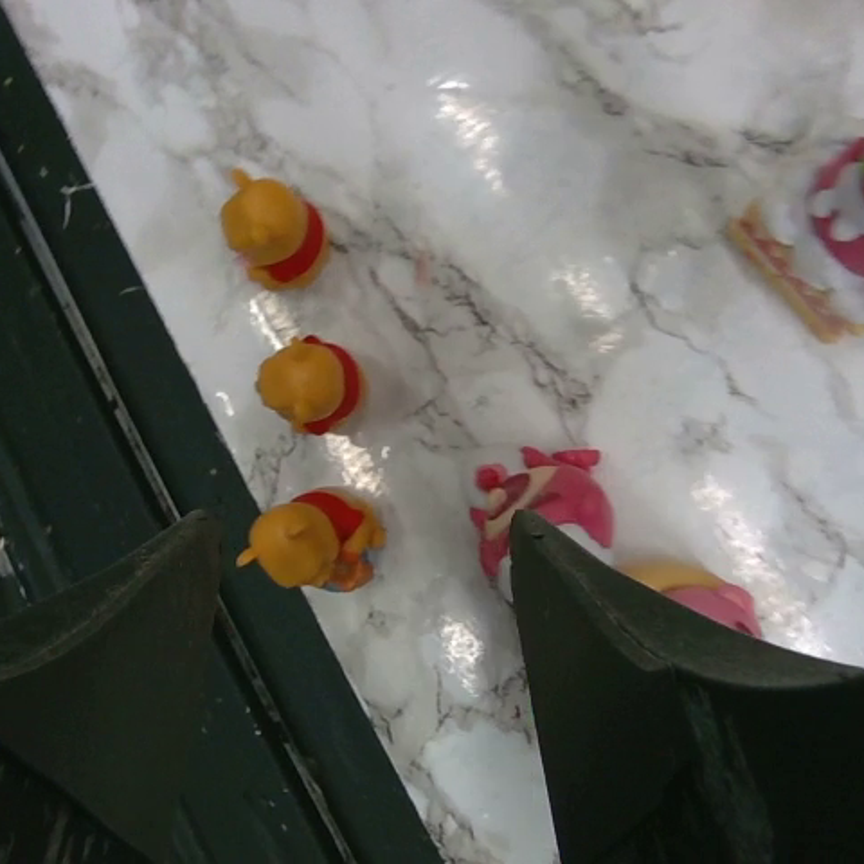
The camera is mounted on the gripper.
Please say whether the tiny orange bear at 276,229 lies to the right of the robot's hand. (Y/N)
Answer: N
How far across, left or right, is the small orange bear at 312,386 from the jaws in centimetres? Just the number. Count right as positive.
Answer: -1.6
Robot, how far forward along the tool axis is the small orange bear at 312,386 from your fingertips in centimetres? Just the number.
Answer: 6.1
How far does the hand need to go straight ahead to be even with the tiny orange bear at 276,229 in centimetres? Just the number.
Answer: 10.2
